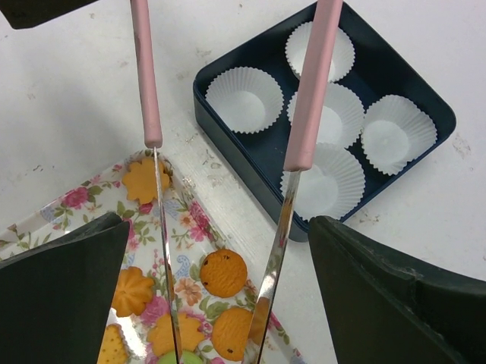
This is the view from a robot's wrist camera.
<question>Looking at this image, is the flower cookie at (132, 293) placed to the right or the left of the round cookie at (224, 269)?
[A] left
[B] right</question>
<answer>[A] left</answer>
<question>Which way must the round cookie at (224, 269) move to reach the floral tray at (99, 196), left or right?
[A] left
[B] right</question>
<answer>[A] left</answer>
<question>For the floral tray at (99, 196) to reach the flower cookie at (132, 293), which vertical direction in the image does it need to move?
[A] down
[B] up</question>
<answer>[A] down</answer>
